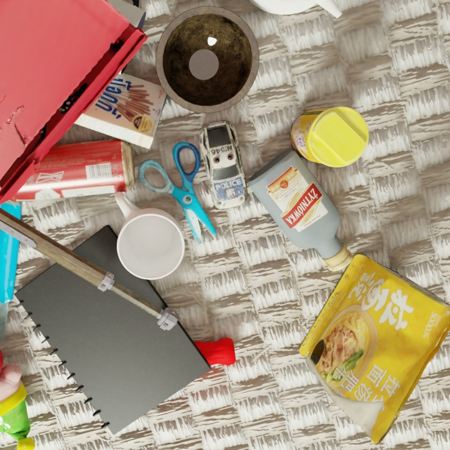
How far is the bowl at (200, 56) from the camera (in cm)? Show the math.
Edges: (206, 6), (206, 112)
True size ≈ 13.0 cm
Apparent size = 112 - 6 = 106 px
Focal length ≈ 570 px
Distance = focal length · true size / apparent size = 570 · 13.0 / 106 = 69.9 cm
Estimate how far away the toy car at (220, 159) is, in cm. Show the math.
Edges: (214, 122), (231, 208)
True size ≈ 11.0 cm
Apparent size = √((231 - 214)² + (208 - 122)²) = 88 px
Distance = focal length · true size / apparent size = 570 · 11.0 / 88 = 71.2 cm
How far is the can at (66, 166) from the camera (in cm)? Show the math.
Edges: (14, 195), (134, 184)
True size ≈ 15.1 cm
Apparent size = √((134 - 14)² + (195 - 184)²) = 121 px
Distance = focal length · true size / apparent size = 570 · 15.1 / 121 = 71.1 cm
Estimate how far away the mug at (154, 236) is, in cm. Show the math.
Edges: (116, 193), (171, 274)
True size ≈ 12.3 cm
Apparent size = √((171 - 116)² + (274 - 193)²) = 98 px
Distance = focal length · true size / apparent size = 570 · 12.3 / 98 = 71.5 cm
